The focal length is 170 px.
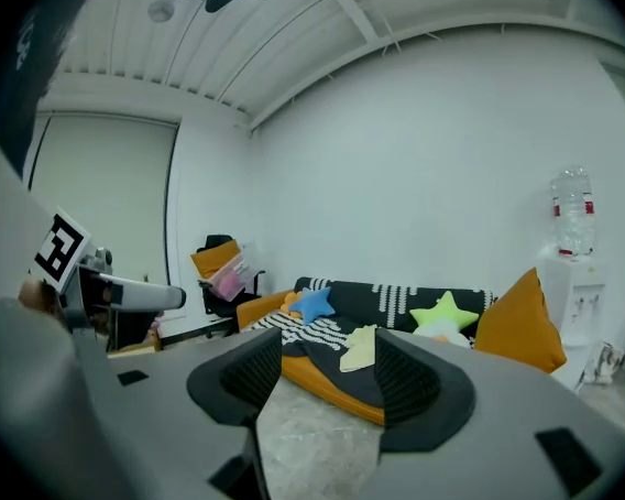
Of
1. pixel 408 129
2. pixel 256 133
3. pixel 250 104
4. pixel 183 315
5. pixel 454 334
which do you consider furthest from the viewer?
pixel 256 133

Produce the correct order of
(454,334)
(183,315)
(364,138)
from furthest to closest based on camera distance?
(183,315) > (364,138) > (454,334)

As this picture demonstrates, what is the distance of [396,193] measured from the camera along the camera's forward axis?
103.7cm

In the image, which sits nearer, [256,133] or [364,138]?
[364,138]

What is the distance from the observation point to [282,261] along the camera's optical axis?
1.870 m

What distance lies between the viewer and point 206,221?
5.622ft

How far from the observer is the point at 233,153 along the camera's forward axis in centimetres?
191.4

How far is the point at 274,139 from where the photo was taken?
74.75 inches

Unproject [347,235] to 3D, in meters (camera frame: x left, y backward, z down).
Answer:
(-0.279, -1.314, -0.120)

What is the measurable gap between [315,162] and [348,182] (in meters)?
0.449

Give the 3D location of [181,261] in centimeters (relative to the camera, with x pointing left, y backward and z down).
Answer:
(139.4, -152.4, 12.5)

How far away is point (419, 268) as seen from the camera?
96.5cm

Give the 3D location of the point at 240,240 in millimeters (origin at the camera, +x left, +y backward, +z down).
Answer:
(899, -1996, -114)

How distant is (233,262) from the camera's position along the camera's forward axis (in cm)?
146.2

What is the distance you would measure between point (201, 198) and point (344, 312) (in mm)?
1897

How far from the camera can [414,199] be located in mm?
962

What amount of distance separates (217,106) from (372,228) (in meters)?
2.546

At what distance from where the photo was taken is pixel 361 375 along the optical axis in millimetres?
622

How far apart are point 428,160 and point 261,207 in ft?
6.204

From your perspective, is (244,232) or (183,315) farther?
(244,232)

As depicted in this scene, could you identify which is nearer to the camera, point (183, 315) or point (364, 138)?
point (364, 138)

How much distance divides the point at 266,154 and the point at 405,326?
2.401 m

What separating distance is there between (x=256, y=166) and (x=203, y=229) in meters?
1.110
